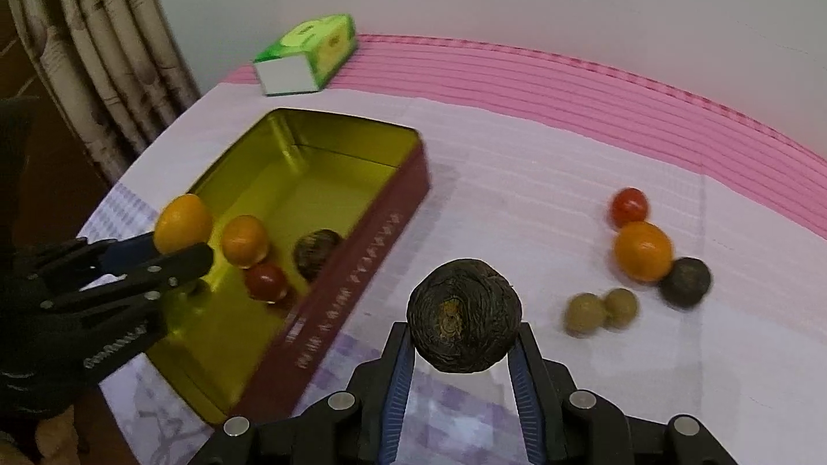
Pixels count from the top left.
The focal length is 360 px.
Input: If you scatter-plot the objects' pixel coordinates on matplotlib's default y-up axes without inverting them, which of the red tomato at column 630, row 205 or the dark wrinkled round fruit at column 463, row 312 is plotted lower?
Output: the red tomato
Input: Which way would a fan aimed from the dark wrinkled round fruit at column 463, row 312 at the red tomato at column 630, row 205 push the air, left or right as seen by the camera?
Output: right
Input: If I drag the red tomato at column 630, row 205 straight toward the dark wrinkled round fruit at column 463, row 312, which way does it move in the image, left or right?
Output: left
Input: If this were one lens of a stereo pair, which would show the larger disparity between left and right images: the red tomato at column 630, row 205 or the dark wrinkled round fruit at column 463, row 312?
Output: the dark wrinkled round fruit
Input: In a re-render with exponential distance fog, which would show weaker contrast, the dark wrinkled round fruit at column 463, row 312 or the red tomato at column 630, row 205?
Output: the red tomato
